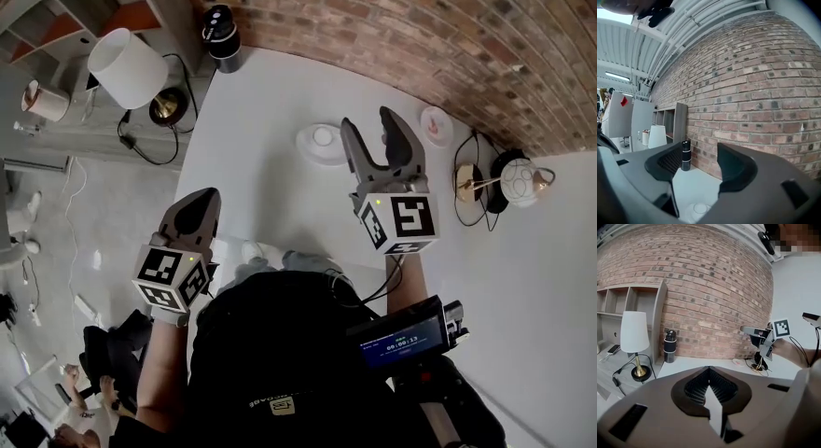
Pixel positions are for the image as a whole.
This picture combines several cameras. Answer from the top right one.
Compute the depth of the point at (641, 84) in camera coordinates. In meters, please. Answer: 2.164
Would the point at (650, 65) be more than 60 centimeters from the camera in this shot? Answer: Yes.
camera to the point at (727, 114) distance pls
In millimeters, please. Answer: 426
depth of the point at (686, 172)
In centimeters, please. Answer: 39.9
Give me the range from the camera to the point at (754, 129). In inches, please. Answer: 12.9
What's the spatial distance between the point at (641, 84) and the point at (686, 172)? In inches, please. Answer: 161.7
